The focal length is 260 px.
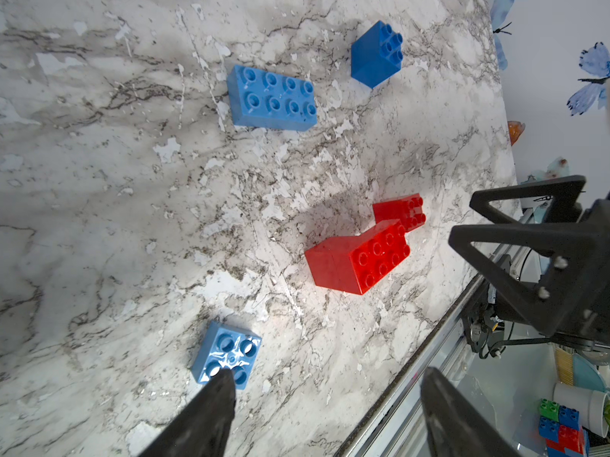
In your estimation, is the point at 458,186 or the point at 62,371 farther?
the point at 458,186

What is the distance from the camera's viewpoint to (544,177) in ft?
1.87

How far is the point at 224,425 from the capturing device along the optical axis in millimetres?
85

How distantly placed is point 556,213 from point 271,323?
240mm

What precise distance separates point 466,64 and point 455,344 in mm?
426

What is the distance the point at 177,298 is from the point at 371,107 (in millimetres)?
255

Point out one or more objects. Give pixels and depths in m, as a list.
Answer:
- small light blue square brick [228,354]: 0.171 m

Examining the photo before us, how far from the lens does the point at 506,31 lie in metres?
0.54

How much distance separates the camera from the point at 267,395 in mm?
203

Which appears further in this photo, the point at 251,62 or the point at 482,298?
the point at 482,298

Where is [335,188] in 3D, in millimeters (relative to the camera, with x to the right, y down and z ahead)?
(31, -36, 249)

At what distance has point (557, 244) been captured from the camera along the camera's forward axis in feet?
0.44

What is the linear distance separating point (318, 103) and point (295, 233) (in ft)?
0.38

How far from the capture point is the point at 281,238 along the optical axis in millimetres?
215

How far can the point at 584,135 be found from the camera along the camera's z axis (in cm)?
50.1

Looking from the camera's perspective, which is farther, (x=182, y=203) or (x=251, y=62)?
(x=251, y=62)

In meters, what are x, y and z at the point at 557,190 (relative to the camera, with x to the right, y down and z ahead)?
(0.196, -0.028, 0.184)

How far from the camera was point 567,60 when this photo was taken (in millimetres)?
487
